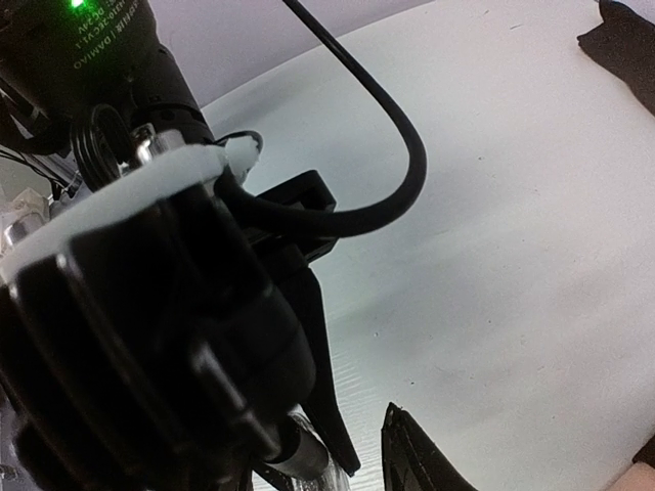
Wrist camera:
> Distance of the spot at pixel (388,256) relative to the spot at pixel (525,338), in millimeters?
132 mm
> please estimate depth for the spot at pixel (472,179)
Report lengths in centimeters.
30 cm
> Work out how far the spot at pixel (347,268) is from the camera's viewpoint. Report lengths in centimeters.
30 cm
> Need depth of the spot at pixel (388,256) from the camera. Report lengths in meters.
0.30 m
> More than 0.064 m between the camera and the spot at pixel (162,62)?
Yep
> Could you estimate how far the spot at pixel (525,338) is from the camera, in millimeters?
222 mm
